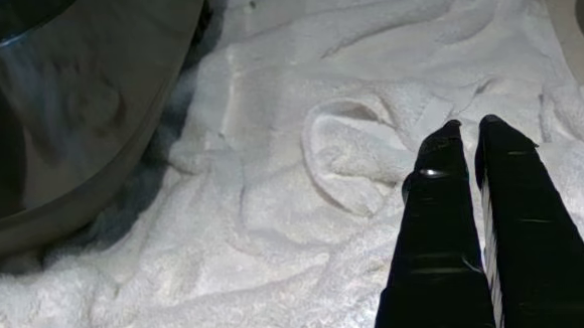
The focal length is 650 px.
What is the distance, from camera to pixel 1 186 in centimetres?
34.2

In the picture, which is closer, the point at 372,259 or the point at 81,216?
the point at 372,259

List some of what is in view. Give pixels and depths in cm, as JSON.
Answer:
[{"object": "white towel", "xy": [346, 108], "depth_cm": 46.0}]

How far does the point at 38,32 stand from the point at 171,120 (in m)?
0.169

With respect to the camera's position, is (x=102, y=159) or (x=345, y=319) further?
(x=102, y=159)

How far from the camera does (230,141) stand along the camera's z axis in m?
0.463

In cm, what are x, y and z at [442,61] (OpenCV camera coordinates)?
(12.1, -8.2, 51.5)

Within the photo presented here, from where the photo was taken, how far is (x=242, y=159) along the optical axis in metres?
0.448

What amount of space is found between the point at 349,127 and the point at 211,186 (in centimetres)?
9.6

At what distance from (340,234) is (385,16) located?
240mm

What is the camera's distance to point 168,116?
0.480 metres

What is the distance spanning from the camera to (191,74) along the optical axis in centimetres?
51.0

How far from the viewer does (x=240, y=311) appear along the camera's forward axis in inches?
13.80

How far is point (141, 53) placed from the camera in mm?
389

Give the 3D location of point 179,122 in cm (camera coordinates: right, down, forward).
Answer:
(-7.3, -2.8, 47.5)

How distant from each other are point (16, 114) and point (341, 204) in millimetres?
175

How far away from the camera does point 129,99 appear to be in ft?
1.240

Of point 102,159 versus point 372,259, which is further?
point 102,159
